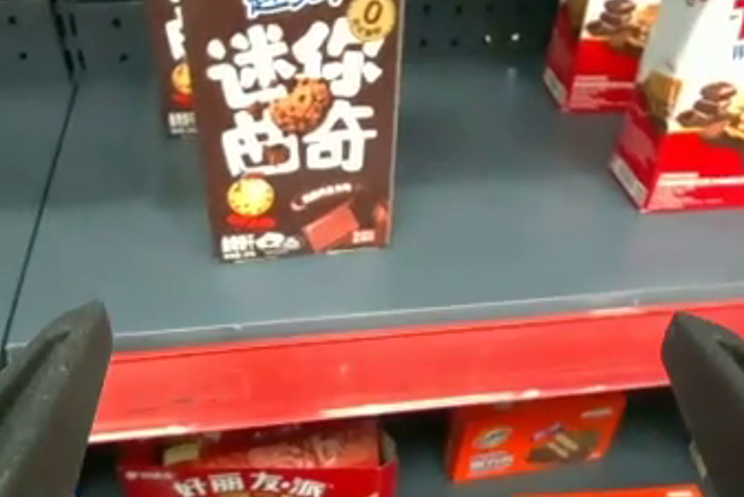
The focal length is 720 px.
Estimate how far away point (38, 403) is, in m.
0.095
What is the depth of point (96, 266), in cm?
36.2
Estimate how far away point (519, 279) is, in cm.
37.4
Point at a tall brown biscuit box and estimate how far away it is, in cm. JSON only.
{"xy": [292, 16], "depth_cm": 28.8}
